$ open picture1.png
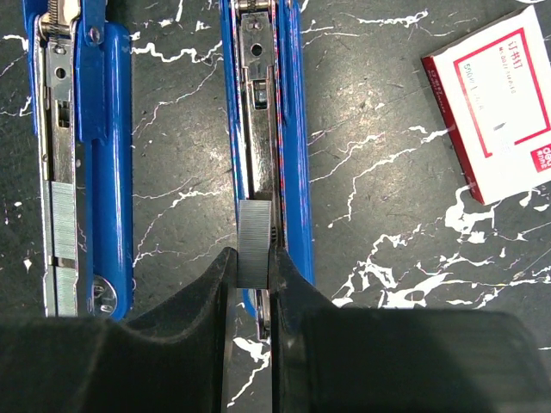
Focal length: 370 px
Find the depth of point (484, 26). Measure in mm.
As far as I can tell, point (484, 26) is 150 mm from the camera.
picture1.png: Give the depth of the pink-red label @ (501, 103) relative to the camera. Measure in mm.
The scene depth at the pink-red label @ (501, 103) is 148 mm.
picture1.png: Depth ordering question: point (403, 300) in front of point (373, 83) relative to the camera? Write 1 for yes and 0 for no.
0
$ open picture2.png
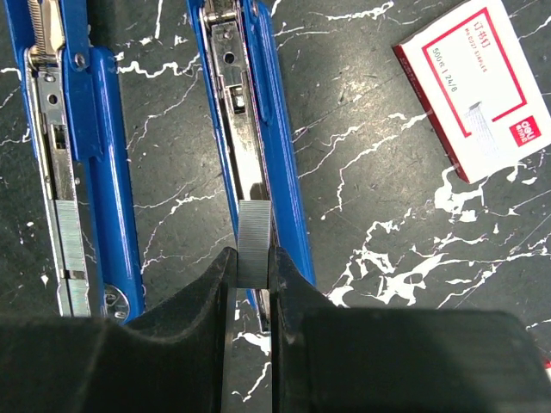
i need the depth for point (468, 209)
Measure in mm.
From the viewpoint of this photo, point (468, 209) is 180 mm away.
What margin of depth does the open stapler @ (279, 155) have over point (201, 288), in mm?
Seen from the camera, the open stapler @ (279, 155) lies further off than point (201, 288) by about 66 mm.
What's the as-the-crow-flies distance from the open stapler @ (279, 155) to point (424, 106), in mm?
The open stapler @ (279, 155) and point (424, 106) sit about 67 mm from each other.
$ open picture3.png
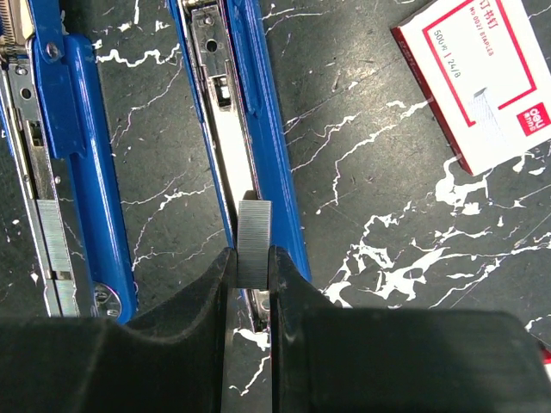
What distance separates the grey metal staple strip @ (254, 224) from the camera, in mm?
Relative to the camera, the grey metal staple strip @ (254, 224) sits at a depth of 143 mm.
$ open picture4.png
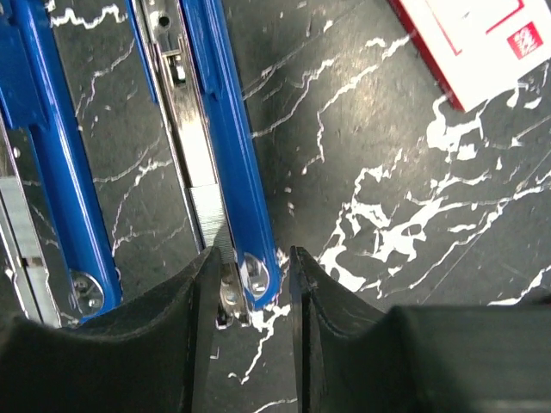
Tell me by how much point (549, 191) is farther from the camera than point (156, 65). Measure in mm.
From the camera, point (549, 191) is more distant than point (156, 65) by 36 mm.
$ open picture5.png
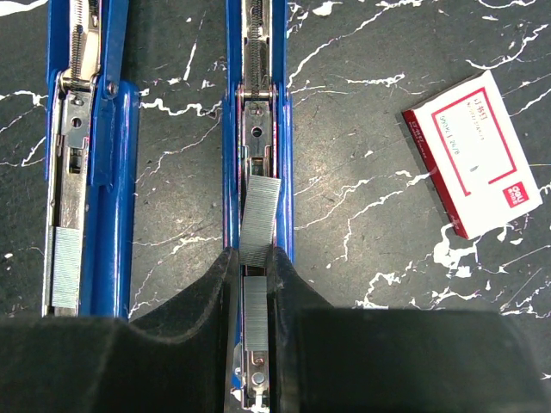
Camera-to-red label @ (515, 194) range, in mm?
The distance between the camera and the red label @ (515, 194) comes out to 174 mm.
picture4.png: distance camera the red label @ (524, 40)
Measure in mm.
The red label @ (524, 40) sits 134 mm from the camera.
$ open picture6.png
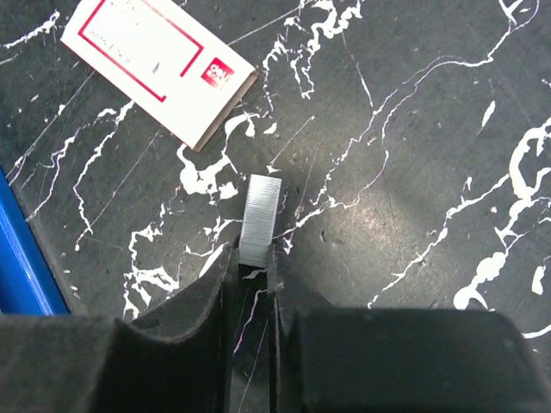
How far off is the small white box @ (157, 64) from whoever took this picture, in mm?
The camera is separated from the small white box @ (157, 64) by 142 mm.
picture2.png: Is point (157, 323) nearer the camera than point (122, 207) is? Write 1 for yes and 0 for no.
1
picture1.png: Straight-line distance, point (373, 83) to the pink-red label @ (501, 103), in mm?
Going straight from point (373, 83) to the pink-red label @ (501, 103) covers 51 mm.
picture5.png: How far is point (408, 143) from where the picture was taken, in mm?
The estimated depth of point (408, 143) from the camera is 181 mm.
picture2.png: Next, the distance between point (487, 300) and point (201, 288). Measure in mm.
In the real scene, point (487, 300) and point (201, 288) are separated by 164 mm, point to point.
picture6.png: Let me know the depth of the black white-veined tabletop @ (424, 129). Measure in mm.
The black white-veined tabletop @ (424, 129) lies at roughly 148 mm from the camera.
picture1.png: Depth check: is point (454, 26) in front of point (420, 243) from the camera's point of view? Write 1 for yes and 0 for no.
1
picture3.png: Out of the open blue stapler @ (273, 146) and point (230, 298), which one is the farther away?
Out of the open blue stapler @ (273, 146) and point (230, 298), the one further from the camera is the open blue stapler @ (273, 146).
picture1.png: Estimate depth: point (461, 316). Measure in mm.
The image puts point (461, 316) at a depth of 34 mm.
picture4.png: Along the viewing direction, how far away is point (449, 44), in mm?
Relative to the camera, point (449, 44) sits at a depth of 135 mm.
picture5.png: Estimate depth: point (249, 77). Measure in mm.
Point (249, 77) lies at roughly 152 mm from the camera.
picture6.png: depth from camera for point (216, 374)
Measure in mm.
Seen from the camera, point (216, 374) lies at a depth of 101 mm.
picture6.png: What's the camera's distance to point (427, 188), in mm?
The range from the camera to point (427, 188) is 149 mm.
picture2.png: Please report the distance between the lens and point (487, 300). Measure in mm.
The image puts point (487, 300) at a depth of 194 mm.
